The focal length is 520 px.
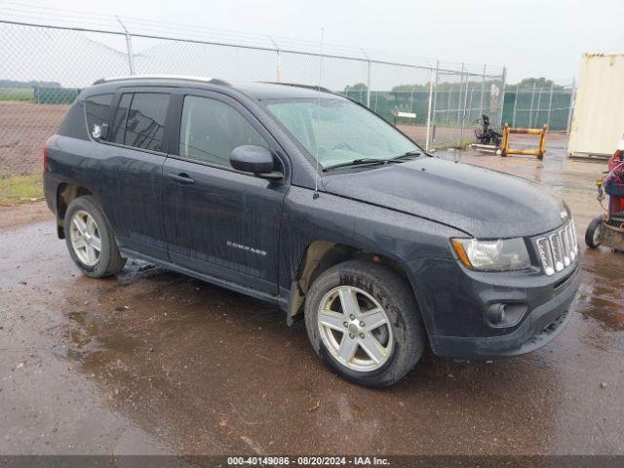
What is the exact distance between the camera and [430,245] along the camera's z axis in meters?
2.83

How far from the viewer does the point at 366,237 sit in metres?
3.03

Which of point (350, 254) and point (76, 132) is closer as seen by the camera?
point (350, 254)

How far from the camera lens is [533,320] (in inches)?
113

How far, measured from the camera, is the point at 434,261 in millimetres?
2820

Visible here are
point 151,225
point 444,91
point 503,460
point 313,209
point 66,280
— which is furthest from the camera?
point 444,91

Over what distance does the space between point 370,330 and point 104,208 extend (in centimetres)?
278

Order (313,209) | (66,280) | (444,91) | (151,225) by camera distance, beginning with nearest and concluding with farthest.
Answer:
(313,209) < (151,225) < (66,280) < (444,91)

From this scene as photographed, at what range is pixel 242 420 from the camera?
115 inches

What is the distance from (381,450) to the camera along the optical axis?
270cm

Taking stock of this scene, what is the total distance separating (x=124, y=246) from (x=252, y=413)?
2.29 metres

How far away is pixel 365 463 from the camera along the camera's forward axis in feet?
8.56

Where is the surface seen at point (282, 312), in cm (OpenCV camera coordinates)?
(-25, 66, 436)

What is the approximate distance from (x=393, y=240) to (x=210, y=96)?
1893mm

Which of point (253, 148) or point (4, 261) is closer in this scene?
point (253, 148)

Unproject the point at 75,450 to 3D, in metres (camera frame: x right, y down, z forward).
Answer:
(-1.22, 1.12, 2.67)

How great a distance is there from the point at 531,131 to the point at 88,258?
13.5 meters

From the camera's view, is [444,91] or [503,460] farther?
[444,91]

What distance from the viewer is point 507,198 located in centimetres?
320

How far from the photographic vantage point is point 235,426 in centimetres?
287

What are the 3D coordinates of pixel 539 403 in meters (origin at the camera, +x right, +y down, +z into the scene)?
(1.38, 1.02, 3.13)

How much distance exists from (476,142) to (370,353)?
1784cm

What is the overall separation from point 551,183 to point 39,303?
33.4ft
